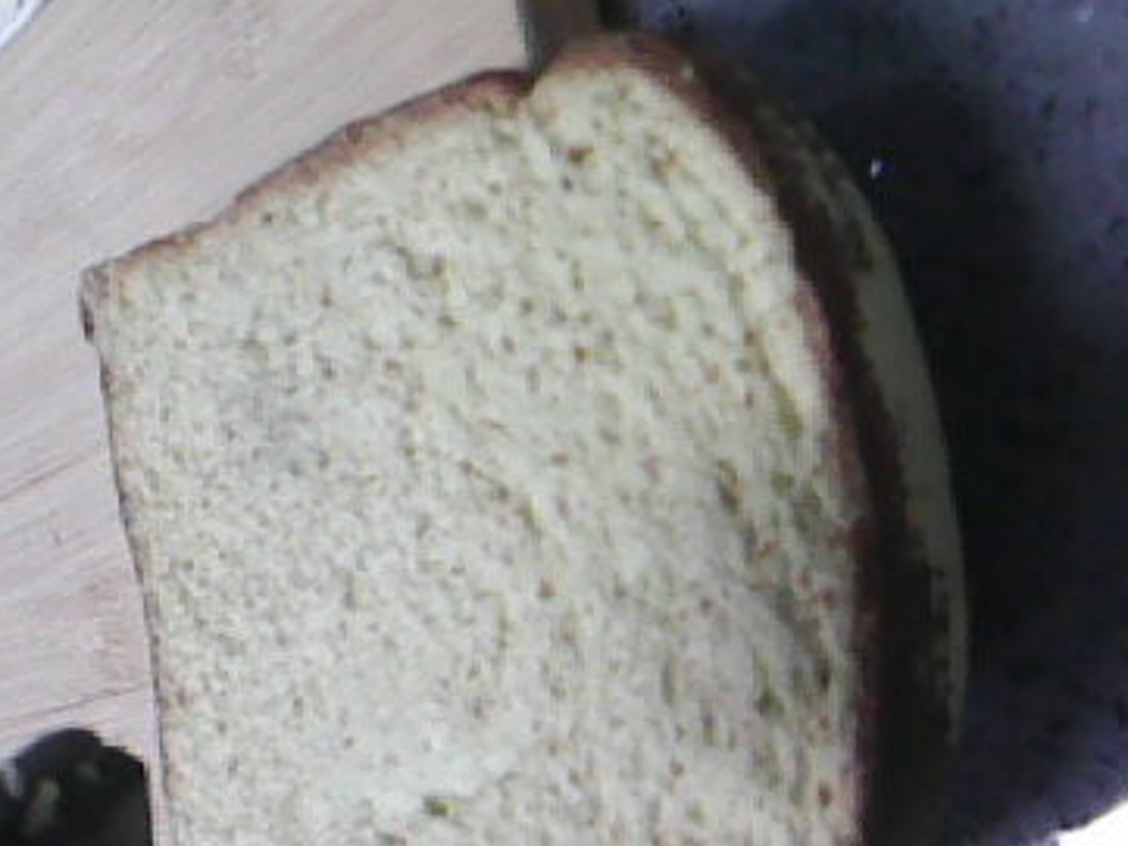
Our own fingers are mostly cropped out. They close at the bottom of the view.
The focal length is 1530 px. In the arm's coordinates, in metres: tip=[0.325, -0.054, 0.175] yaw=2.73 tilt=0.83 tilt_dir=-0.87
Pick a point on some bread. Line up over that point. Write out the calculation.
Bread: at (498, 544)
Spot straight below the gripper: (1101, 685)
Gap right in the image ≈ -0.058 m
Gap up in the image ≈ 0.015 m
Image right, in the arm's axes = (cos(yaw), sin(yaw)) = (cos(2.73), sin(2.73)) = (-0.916, 0.400)
Image up, in the arm's axes = (-sin(yaw), cos(yaw)) = (-0.400, -0.916)
Move = gap right × image right + gap up × image up = -0.058 × (-0.916, 0.400) + 0.015 × (-0.400, -0.916) = (0.047, -0.037) m
Target = tip + move = (0.325, -0.054) + (0.047, -0.037) = (0.372, -0.091) m
Length of the move = √(0.047² + (-0.037)²) = 0.060 m
Lined up already (within 0.02 m)? 0.060 ≥ 0.02, so no
